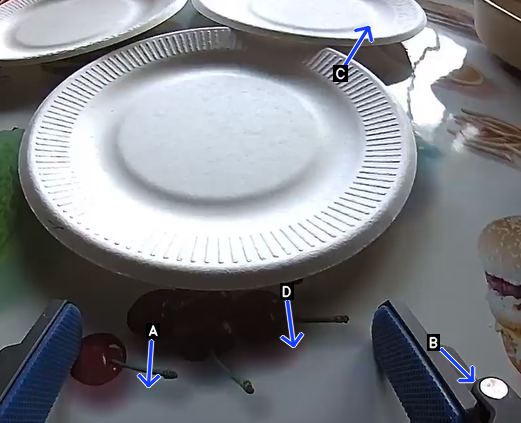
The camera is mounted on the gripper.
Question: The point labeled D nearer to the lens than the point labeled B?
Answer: No

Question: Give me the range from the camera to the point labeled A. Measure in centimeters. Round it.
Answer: Roughly 11 centimeters

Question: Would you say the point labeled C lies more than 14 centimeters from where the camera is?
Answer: Yes

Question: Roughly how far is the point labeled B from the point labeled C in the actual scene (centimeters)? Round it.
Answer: Roughly 25 centimeters

